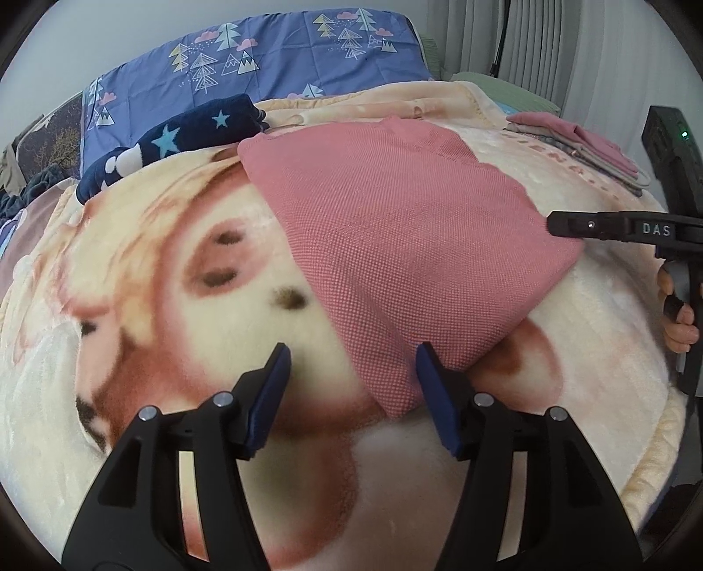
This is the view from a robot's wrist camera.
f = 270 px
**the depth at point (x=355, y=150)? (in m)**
0.208

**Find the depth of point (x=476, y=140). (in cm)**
29.4

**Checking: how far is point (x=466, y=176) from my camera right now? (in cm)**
19.3

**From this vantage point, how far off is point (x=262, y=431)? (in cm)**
7.1

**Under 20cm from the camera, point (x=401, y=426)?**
yes

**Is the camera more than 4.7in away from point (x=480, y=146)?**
yes

